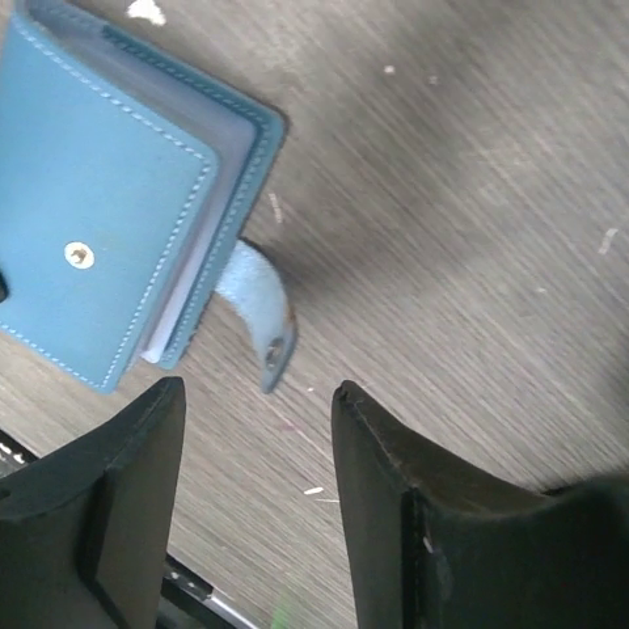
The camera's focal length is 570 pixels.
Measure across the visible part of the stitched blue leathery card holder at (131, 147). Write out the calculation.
True size ≈ 9.7 cm
Opposite edges: (129, 36), (129, 367)
Size in pixels = 367 - 36 = 331 px
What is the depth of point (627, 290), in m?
0.16
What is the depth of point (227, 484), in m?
0.25
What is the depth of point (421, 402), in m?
0.20
